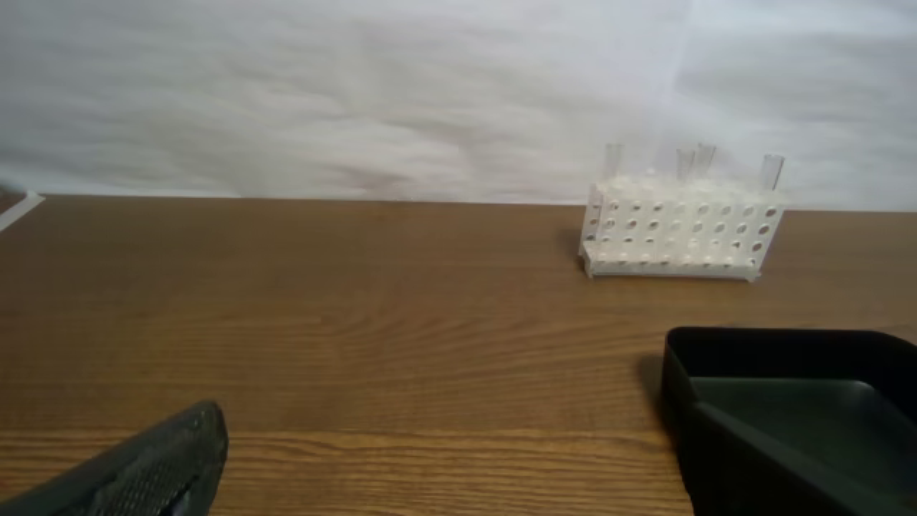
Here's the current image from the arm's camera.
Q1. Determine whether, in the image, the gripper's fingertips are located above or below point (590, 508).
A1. above

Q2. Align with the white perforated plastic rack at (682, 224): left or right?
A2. right

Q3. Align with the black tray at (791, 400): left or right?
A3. right

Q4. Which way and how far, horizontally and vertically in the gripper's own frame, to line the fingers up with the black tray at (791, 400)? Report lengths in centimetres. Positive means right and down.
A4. 24.3, 16.5

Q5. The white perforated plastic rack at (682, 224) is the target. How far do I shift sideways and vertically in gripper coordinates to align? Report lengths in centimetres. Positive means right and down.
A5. 21.8, 9.5

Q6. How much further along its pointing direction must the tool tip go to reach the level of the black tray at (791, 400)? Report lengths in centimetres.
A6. 19.0

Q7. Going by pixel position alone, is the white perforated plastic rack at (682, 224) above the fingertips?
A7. yes

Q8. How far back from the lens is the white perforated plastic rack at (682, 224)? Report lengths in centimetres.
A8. 45.2

